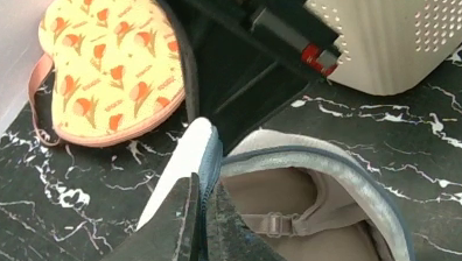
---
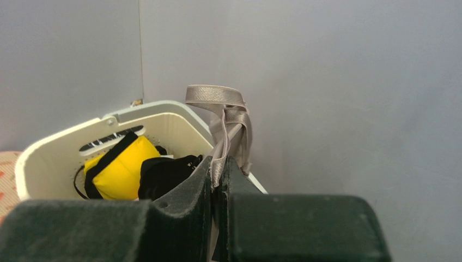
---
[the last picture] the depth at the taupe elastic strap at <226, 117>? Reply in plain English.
165 mm or so.
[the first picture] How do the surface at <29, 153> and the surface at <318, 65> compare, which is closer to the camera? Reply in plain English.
It's the surface at <318, 65>.
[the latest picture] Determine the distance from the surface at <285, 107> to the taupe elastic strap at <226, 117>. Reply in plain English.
Roughly 244 mm in a straight line.
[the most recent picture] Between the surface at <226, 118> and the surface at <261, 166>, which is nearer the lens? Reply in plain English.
It looks like the surface at <226, 118> is nearer.
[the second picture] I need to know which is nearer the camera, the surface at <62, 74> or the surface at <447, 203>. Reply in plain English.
Closer: the surface at <447, 203>
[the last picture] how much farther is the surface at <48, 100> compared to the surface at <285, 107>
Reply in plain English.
Just about 90 mm.
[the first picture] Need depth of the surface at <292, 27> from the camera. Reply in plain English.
Approximately 220 mm.
